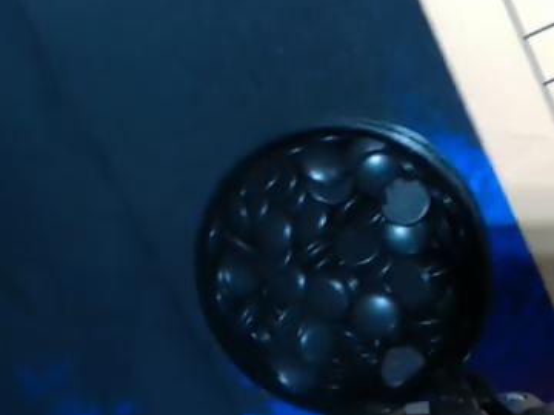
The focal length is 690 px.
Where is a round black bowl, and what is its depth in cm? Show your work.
Position in the image: (343, 252)
Edge pixels: (197, 284), (487, 247)
Span in pixels = sqrt((487 - 197)**2 + (284 - 247)**2) = 292 px
Real span ~ 12.7 cm
Depth = focal length * real span / span in pixels = 690 * 12.7 / 292 = 30.0 cm
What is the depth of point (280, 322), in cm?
31.3
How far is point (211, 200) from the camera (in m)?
0.303
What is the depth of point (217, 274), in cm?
31.1
